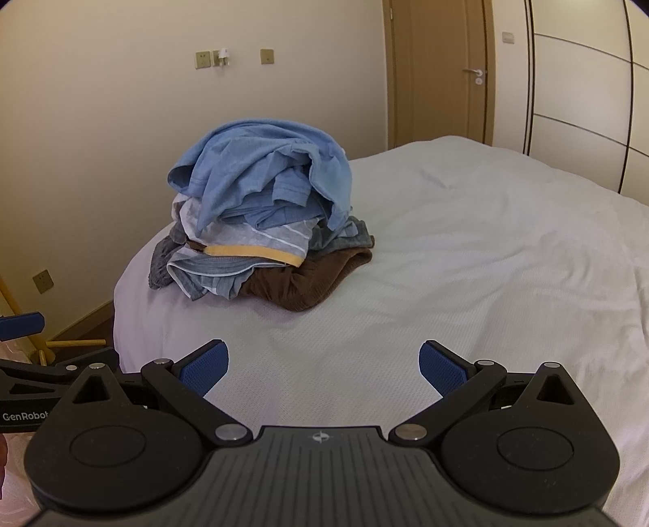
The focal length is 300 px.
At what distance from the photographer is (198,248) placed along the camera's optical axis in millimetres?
345

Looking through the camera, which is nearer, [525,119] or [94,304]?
[94,304]

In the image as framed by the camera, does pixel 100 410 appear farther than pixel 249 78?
No

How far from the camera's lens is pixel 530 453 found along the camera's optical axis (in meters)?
0.043

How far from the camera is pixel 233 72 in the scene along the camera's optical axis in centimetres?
127.7

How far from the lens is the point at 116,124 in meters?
0.996

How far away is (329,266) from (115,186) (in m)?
1.264

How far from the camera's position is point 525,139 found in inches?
63.18

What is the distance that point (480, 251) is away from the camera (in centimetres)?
43.6

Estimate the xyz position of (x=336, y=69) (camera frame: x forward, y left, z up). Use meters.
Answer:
(1.700, -0.095, 1.367)

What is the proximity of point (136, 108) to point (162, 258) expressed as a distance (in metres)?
1.129

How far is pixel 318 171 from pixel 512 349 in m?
0.292

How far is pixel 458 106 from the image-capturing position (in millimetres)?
1804

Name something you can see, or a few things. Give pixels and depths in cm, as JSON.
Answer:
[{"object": "bed", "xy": [467, 259], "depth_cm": 41.8}]

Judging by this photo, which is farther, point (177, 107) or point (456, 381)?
point (177, 107)

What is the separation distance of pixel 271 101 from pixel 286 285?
61.15 inches

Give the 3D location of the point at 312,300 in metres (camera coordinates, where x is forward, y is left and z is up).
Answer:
(0.350, 0.011, -0.029)

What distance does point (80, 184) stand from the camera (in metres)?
0.978
